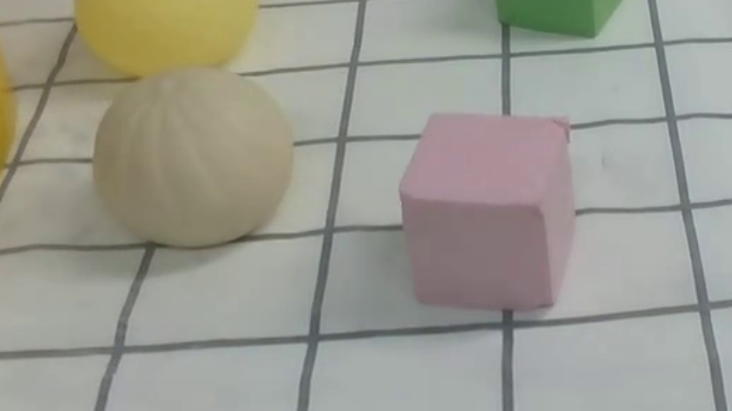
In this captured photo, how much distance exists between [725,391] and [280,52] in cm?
20.1

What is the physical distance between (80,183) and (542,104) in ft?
0.45

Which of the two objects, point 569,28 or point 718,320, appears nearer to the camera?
point 718,320

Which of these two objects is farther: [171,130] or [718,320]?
[171,130]

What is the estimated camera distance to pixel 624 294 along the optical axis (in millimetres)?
311

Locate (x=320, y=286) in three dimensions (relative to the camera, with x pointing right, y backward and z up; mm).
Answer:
(-12, -333, -21)

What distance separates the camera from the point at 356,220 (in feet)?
1.15

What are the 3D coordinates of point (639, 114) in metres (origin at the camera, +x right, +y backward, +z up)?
(0.079, -0.365, 0.027)

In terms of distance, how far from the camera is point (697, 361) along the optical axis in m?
0.29

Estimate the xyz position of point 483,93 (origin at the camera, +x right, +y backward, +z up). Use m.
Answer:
(0.035, -0.388, 0.034)

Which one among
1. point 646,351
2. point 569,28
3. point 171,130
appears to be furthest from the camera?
point 569,28

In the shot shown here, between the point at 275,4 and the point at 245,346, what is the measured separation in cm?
16.3

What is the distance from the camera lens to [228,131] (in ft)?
1.10

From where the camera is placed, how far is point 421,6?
43.2 centimetres

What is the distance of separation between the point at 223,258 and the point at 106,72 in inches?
4.24

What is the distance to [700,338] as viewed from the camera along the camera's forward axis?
0.965 feet

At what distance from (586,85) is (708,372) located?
0.12 m

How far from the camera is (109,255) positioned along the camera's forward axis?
35.8cm

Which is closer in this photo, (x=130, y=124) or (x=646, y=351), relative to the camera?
(x=646, y=351)

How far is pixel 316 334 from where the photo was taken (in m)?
0.32

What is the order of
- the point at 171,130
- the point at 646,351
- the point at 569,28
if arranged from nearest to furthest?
the point at 646,351, the point at 171,130, the point at 569,28

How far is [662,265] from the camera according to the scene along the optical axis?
0.32m

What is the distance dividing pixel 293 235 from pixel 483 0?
0.407 ft
